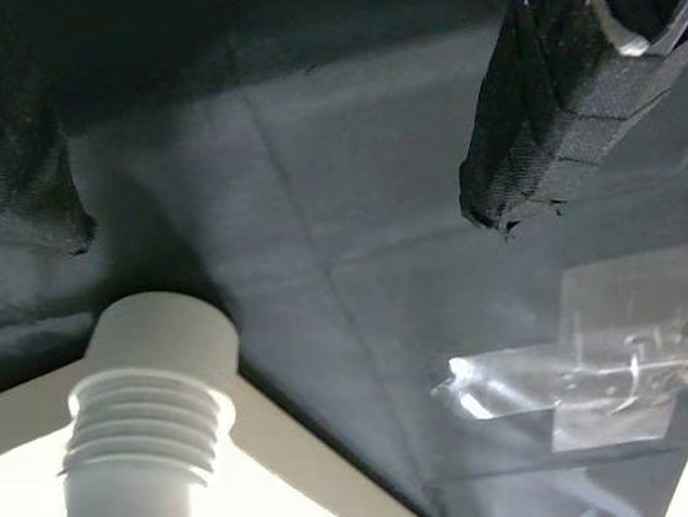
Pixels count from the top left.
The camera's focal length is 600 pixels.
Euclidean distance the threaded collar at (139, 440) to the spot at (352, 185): 97 mm.
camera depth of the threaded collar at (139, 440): 171 mm.
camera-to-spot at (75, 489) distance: 164 mm.
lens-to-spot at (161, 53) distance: 150 mm.
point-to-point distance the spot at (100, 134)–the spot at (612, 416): 254 mm.
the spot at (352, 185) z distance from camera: 176 mm.
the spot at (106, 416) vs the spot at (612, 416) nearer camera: The spot at (106, 416).
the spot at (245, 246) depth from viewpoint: 191 mm.
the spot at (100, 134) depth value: 158 mm.
